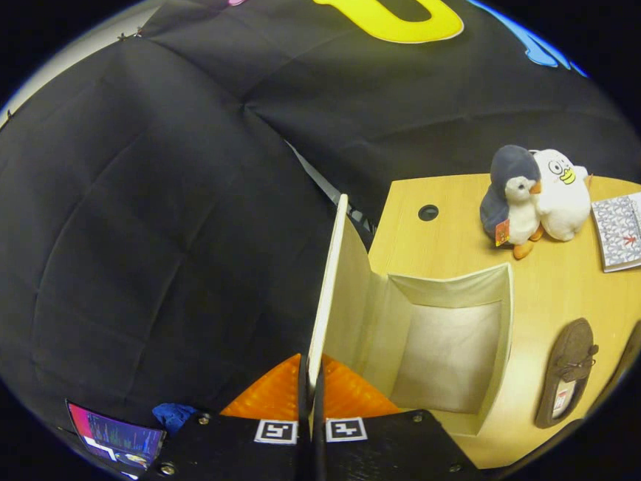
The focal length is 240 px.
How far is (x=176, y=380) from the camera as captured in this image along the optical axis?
60.7 cm

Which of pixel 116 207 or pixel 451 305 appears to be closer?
pixel 451 305

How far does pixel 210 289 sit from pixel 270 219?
1.094 feet

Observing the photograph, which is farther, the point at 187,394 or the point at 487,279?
the point at 187,394

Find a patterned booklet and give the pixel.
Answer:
(629, 230)

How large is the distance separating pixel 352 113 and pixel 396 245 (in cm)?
46.7

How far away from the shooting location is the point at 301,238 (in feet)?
2.92

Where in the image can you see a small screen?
(115, 437)

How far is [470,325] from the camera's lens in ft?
1.16

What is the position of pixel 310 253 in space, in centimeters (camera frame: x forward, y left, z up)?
(92.1, 3.8, -5.8)

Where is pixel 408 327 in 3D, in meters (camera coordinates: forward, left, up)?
(0.413, -0.169, -0.187)

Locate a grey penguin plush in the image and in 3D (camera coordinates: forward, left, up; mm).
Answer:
(511,196), at (308, -321, 92)

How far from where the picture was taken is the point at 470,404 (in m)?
0.25

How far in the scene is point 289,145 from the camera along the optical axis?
0.84 meters

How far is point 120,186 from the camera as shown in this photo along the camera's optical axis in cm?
50.4

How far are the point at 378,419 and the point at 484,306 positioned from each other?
0.41 metres

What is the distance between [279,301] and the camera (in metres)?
0.86

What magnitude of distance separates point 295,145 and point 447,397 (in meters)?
0.97

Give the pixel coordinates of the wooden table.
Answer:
(555, 285)

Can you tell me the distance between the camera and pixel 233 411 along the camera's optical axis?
0.225 feet

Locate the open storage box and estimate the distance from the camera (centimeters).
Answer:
(447, 348), 35.5 centimeters

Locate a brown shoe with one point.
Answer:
[565, 371]
